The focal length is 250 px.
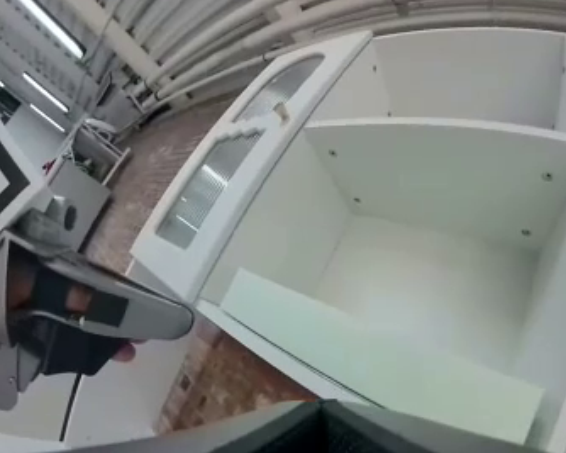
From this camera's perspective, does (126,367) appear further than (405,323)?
Yes

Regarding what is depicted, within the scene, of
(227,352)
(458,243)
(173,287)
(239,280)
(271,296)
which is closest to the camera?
(271,296)

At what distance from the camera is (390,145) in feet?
1.115

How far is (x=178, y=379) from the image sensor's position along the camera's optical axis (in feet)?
2.281

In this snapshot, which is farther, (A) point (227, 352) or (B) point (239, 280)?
(A) point (227, 352)

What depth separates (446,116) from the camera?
543 millimetres

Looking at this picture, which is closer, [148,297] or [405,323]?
[148,297]

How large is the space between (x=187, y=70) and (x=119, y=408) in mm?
2481

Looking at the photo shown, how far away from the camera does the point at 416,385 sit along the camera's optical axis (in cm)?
13.9

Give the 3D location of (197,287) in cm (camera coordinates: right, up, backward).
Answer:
(-11.4, -7.7, -32.7)

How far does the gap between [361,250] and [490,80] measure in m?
0.456

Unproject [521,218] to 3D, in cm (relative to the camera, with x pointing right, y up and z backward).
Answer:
(33.8, 2.8, -28.1)

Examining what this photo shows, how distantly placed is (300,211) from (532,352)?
0.396m

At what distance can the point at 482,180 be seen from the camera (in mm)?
285

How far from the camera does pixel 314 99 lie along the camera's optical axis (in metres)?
0.425

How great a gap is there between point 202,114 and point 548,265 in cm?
220.1

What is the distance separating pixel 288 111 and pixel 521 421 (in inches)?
19.12

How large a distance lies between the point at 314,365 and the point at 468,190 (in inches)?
12.61

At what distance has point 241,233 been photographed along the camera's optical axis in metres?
0.365

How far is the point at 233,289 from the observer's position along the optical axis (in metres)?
0.300

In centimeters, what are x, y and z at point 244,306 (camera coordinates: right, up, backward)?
(-4.4, -8.7, -27.6)

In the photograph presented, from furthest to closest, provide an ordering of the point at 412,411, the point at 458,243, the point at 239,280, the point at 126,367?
the point at 126,367, the point at 458,243, the point at 239,280, the point at 412,411

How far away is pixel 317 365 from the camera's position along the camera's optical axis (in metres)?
0.191
